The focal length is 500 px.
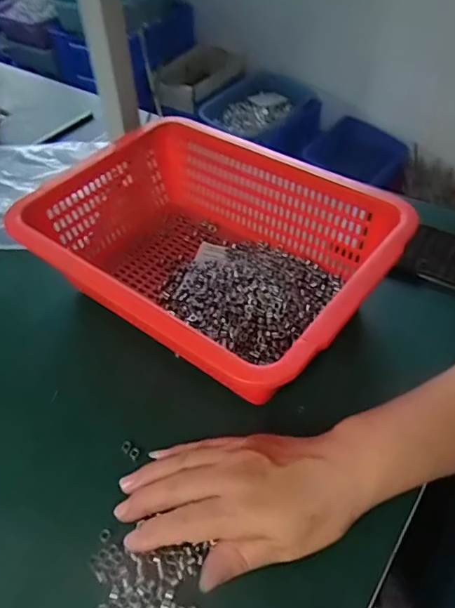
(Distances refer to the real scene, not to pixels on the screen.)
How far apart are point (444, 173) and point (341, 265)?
160.8 cm

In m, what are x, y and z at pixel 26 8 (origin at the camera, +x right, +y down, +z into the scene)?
(-0.774, -1.138, 1.952)

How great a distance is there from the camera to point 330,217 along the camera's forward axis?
482 mm

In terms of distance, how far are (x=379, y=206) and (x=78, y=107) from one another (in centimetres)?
62.7

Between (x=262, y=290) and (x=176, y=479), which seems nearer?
(x=176, y=479)

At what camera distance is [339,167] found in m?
1.95

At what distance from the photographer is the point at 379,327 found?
20.94 inches

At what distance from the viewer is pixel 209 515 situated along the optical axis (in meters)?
0.33

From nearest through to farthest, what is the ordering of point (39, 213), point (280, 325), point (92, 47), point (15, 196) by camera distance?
point (280, 325) → point (39, 213) → point (92, 47) → point (15, 196)

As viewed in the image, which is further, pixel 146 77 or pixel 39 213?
pixel 146 77

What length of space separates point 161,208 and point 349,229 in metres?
0.22

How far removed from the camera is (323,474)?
324 millimetres

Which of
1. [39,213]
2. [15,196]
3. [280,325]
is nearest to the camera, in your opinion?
[280,325]

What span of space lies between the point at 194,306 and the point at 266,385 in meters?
0.18

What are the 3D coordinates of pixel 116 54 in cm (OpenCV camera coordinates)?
(-12.0, -26.7, 54.2)

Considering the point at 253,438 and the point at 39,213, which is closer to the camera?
the point at 253,438

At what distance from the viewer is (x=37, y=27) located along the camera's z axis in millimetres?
2001

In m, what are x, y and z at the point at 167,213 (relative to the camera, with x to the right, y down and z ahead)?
(-0.069, -0.105, 0.581)

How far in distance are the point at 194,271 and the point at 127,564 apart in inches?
10.98

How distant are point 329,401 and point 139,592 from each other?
32.7cm

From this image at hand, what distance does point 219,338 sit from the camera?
1.461ft

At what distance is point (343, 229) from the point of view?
47.9cm

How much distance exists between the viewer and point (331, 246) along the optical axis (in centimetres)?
49.6
